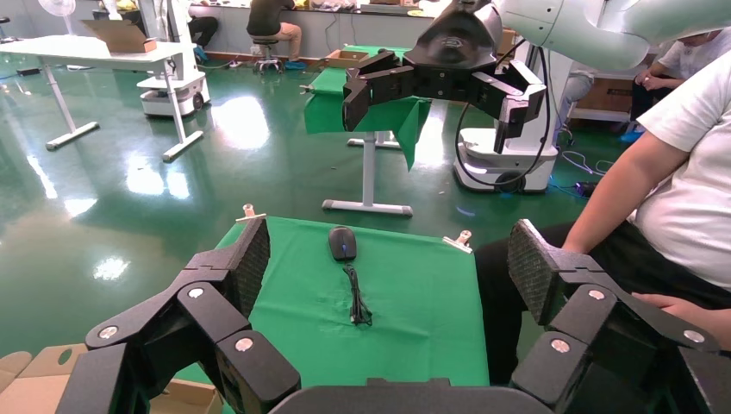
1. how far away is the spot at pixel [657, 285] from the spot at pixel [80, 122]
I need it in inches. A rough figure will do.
Roughly 157 inches.
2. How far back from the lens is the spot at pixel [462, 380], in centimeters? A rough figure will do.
Maybe 60 centimeters.
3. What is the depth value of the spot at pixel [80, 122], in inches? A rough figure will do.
Somewhere near 125 inches.
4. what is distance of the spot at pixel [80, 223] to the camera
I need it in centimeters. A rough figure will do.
Depth: 207 centimeters.
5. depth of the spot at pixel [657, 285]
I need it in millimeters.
Roughly 656 millimeters from the viewpoint.
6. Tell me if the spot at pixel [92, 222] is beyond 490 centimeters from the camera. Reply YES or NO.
NO
